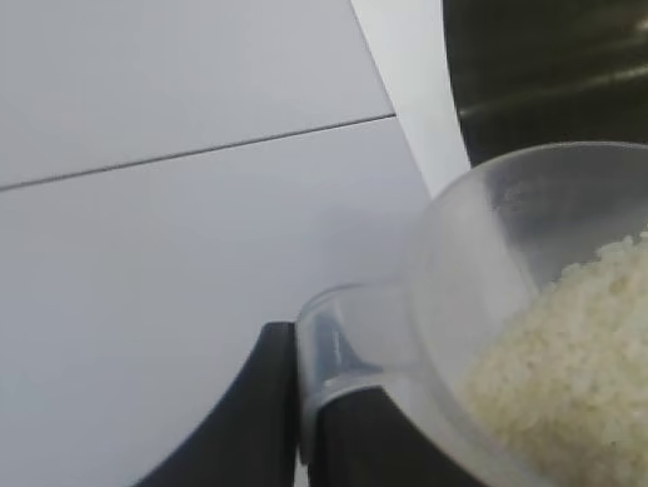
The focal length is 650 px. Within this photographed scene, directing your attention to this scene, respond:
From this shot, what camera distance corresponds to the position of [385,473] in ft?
0.24

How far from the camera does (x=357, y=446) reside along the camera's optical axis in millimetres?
80

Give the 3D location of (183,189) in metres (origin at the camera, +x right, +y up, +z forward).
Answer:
(-0.088, 0.034, 0.402)

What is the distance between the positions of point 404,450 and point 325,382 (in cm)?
2.1

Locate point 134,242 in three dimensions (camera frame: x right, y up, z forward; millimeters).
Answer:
(-112, 1, 382)

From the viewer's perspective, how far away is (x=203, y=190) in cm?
40.5

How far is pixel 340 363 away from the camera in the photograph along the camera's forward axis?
0.335 ft

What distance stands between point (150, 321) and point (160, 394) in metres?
0.04

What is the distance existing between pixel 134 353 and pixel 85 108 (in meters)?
0.16

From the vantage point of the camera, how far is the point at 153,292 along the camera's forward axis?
371 millimetres

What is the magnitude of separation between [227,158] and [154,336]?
0.12m

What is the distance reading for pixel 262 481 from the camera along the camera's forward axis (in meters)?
0.07

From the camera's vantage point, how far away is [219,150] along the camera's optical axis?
41.9 cm

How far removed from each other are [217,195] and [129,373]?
0.12 metres

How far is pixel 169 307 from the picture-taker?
0.37m

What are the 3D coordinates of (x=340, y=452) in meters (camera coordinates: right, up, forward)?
(0.002, -0.025, 0.079)

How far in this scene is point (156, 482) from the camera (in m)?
0.07

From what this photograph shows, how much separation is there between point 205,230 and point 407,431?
32.3 cm

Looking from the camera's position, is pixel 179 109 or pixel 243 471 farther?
pixel 179 109
